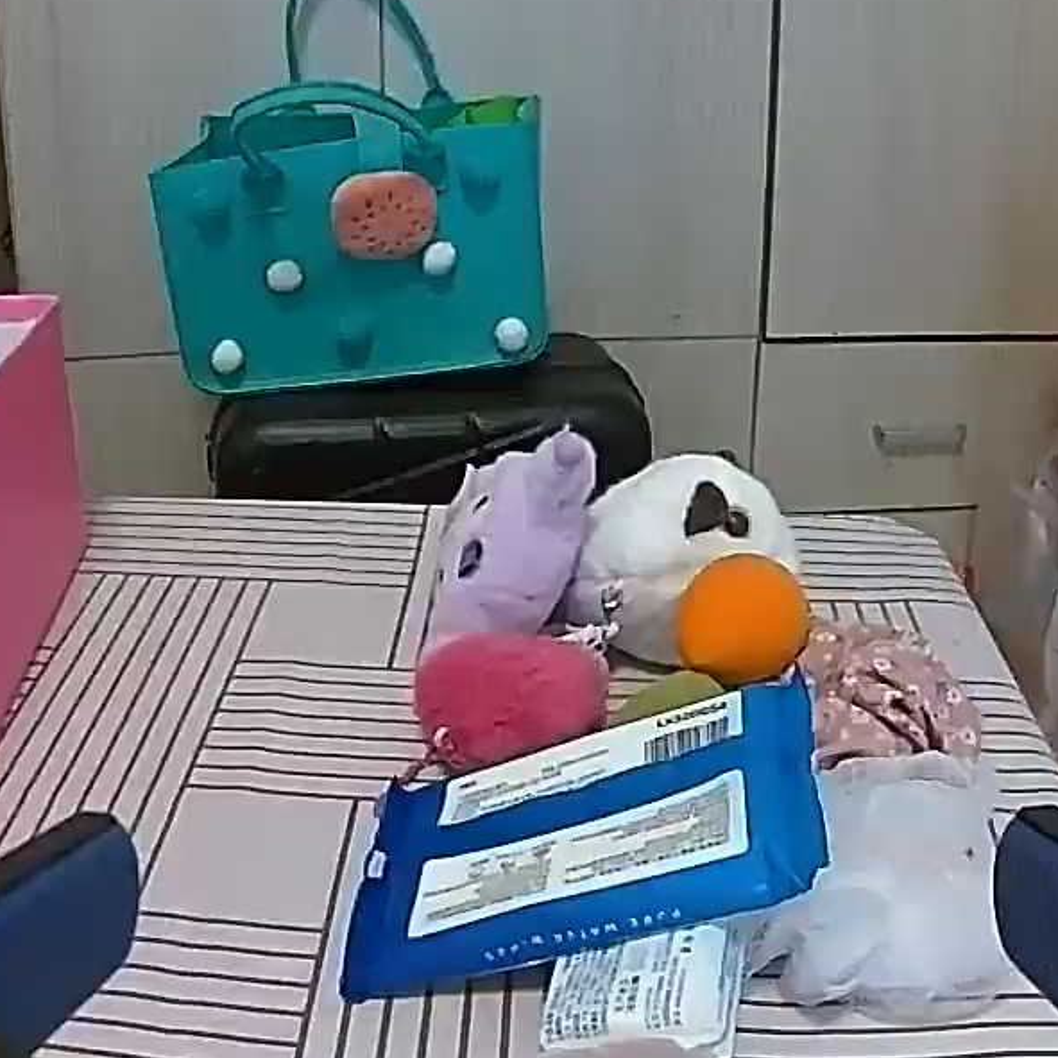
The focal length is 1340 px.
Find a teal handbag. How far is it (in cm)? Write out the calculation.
Position in the image: (346, 235)
Endpoints: (151, 181), (539, 141)
Size in pixels = sqrt((539 - 151)**2 + (181 - 141)**2) = 390 px
Real size ~ 30.2 cm
Depth = focal length * real size / size in pixels = 1340 * 30.2 / 390 = 103.8 cm
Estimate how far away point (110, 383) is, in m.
1.221
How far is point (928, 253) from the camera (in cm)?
125.0
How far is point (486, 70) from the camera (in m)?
1.137
